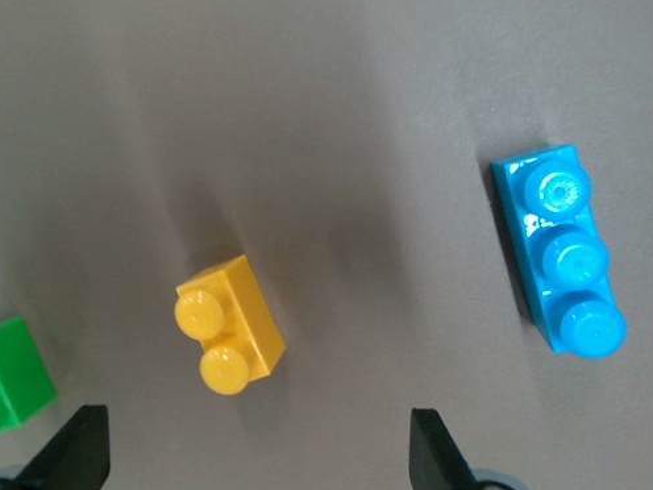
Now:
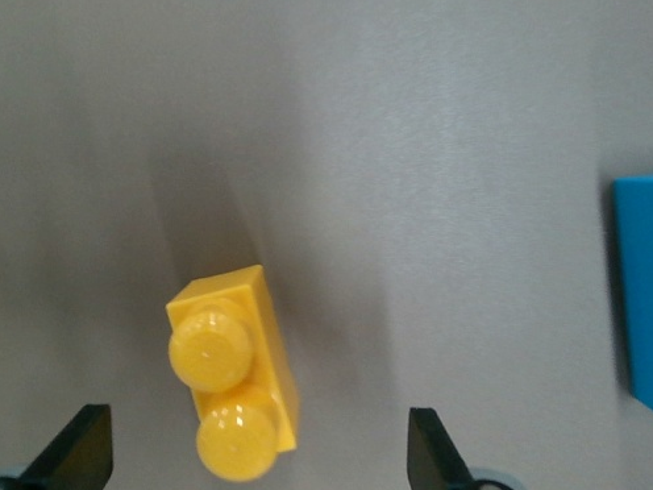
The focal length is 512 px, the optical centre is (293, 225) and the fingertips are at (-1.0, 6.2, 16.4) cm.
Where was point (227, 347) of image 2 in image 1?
[209, 312]
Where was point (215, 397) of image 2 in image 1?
[210, 343]
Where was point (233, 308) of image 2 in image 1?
[214, 287]
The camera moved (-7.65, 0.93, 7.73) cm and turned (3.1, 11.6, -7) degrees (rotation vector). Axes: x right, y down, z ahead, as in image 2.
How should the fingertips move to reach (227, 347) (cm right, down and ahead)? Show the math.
Match in image 1: (209, 312)
Lens distortion: small
With the camera's turn undone = (209, 312) rotated by (-3.1, -11.6, 7) degrees = (83, 329)
Disparity in x = 83 − 227 = -144 px
Pixels from centre = 83 − 293 = -210 px
Depth = (focal length × move right − pixels from centre × move ahead) / disparity = (512 × (-7.65) − (-210) × 7.73) / (-144) = (-3916.8 − (-1623.3)) / (-144) = -2293.5 / (-144) = 15.9 cm
Right of the camera = (x − centre x) × depth / focal length = (227 − 293) × 15.9 / 512 = -2.0 cm
Down from the camera = (y − centre y) × depth / focal length = (347 − 225) × 15.9 / 512 = 3.8 cm
Offset = (right, down, depth) − fingertips = (-2.0, 3.8, 15.9) − (-1.0, 6.2, 16.4) = (-1.0, -2.4, -0.5) cm
Between the fingers? no
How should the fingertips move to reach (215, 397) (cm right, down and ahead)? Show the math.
Match in image 1: (210, 343)
Lens distortion: small
With the camera's turn undone = (210, 343) rotated by (-3.1, -11.6, 7) degrees = (80, 362)
Disparity in x = 80 − 215 = -135 px
Pixels from centre = 80 − 293 = -213 px
Depth = (focal length × move right − pixels from centre × move ahead) / disparity = (512 × (-7.65) − (-213) × 7.73) / (-135) = (-3916.8 − (-1646.49)) / (-135) = -2270.31 / (-135) = 16.8 cm
Right of the camera = (x − centre x) × depth / focal length = (215 − 293) × 16.8 / 512 = -2.6 cm
Down from the camera = (y − centre y) × depth / focal length = (397 − 225) × 16.8 / 512 = 5.6 cm
Offset = (right, down, depth) − fingertips = (-2.6, 5.6, 16.8) − (-1.0, 6.2, 16.4) = (-1.6, -0.6, 0.4) cm
Between the fingers? yes
